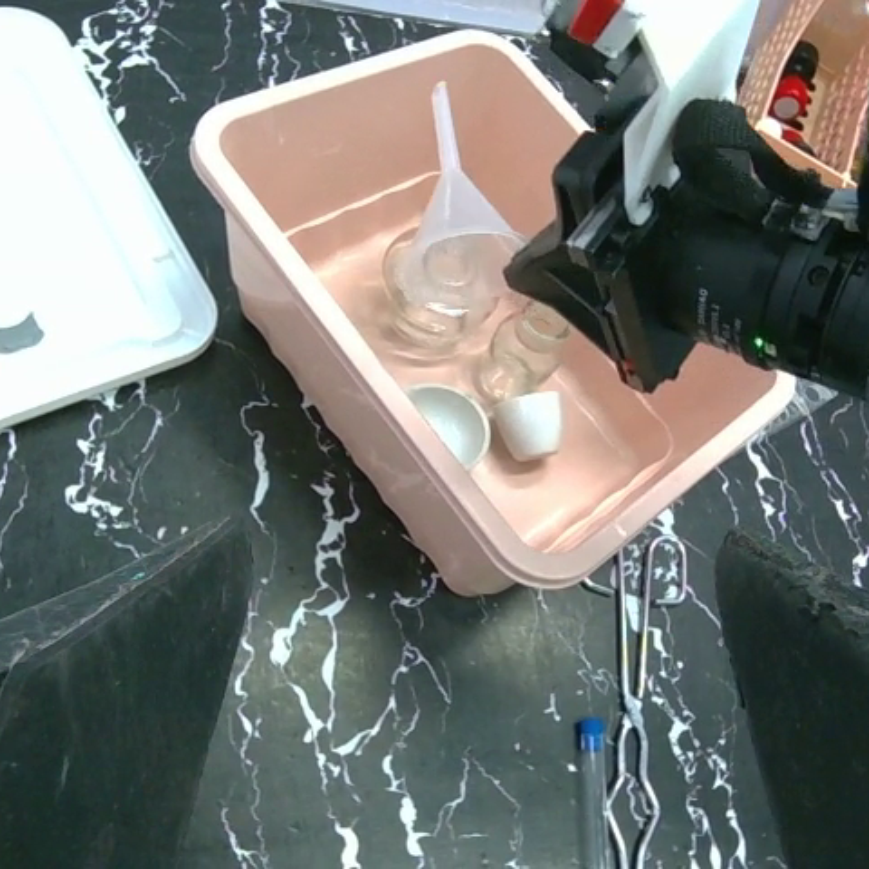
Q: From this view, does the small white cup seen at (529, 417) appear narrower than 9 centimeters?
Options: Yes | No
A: Yes
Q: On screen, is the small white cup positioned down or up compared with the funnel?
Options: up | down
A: down
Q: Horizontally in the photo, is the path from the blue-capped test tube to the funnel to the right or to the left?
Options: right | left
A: left
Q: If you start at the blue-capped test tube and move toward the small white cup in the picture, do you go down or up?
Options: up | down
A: up
